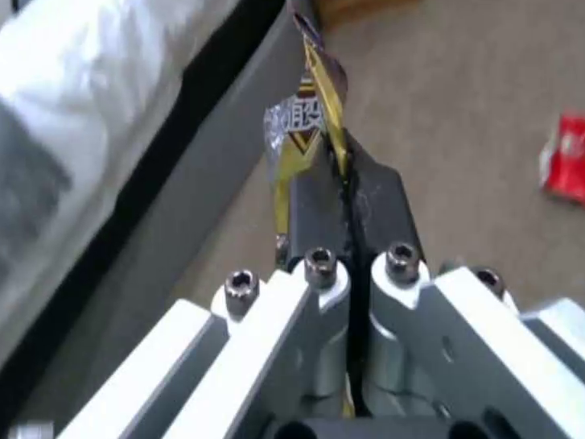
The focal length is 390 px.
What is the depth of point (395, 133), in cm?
101.0
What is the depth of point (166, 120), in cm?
100.6
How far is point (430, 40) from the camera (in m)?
1.21
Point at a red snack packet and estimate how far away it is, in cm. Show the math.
Pixel: (574, 157)
Endpoints: (570, 114), (570, 200)
Span in the image = 200 − 114 = 86 px
True span ≈ 14.5 cm
Distance = focal length × true span ÷ span in the image = 390 × 14.5 ÷ 86 = 65.8 cm
